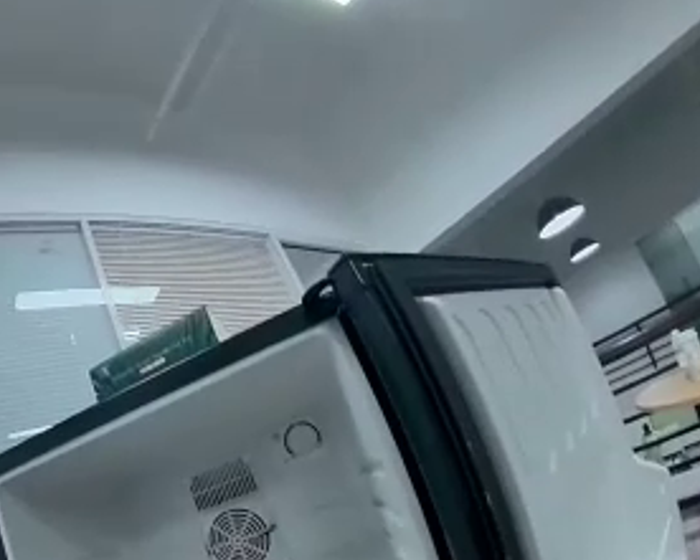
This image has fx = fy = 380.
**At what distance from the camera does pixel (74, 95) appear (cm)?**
About 199.5 cm

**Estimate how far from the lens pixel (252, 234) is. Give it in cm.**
About 219.2 cm

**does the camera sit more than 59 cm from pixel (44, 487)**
Nope

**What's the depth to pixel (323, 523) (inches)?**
About 16.3 in

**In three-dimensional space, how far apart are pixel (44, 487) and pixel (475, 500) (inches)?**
About 15.8 in

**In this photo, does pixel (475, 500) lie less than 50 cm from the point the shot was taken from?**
Yep

